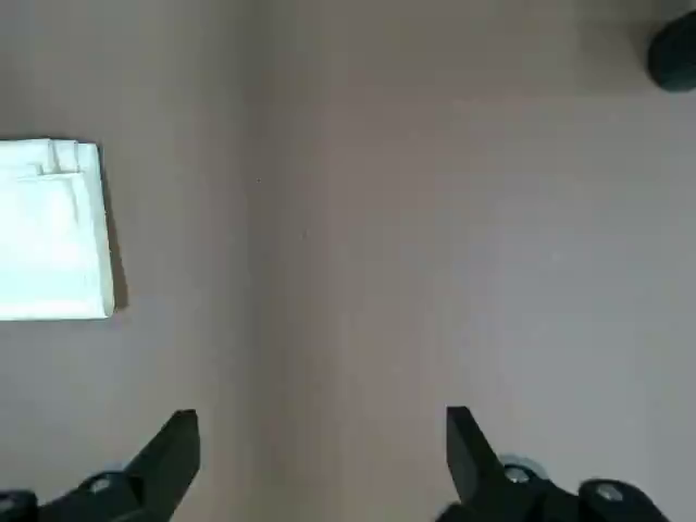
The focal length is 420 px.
Between the cloth at <49, 228> and the surface at <355, 247>, what's the distance? Reply in plain English.
=> The Euclidean distance from the cloth at <49, 228> to the surface at <355, 247> measures 435 mm.
Camera-to-surface at <283, 303> range? Reply in plain English.
=> The z-distance from the camera to the surface at <283, 303> is 620 mm.
Check: the surface at <680, 288> nearer than 1500 mm to camera?
=> yep
